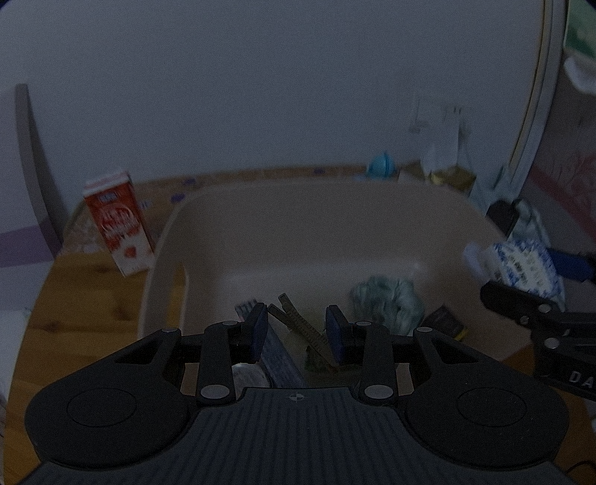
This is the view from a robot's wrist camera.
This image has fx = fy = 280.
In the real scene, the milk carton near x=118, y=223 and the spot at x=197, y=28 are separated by 13 inches, point to point.
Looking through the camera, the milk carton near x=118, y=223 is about 10 inches away.
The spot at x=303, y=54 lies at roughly 15 inches from the camera.
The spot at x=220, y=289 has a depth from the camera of 12 inches.
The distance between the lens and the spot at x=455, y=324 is 9 inches.
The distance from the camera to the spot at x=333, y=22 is 14 inches.
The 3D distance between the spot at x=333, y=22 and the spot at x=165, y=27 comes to 11 inches.
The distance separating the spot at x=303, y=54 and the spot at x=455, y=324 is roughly 18 inches.
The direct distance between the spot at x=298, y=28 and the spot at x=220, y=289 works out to 16 inches.
